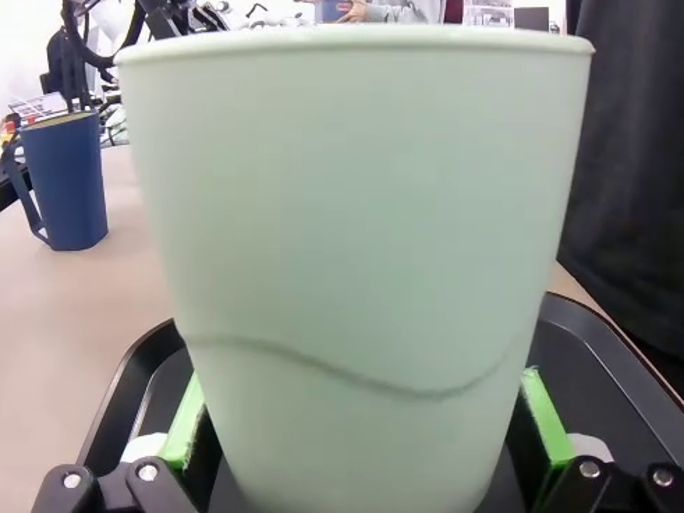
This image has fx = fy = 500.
Question: Which of pixel (128, 300) and pixel (121, 134) is at the front, depth-wise?
Answer: pixel (128, 300)

Question: How far away from the viewer does pixel (641, 43) sit? [cm] Round it.
Answer: 27

Question: Camera distance of pixel (162, 399)? [cm] Round it.
Answer: 24

Question: Does pixel (22, 130) appear deeper in the image than pixel (52, 81)?
Answer: Nope.

Question: Where along the depth axis is pixel (637, 331), counting from the camera? [cm] Round it.
Answer: 28

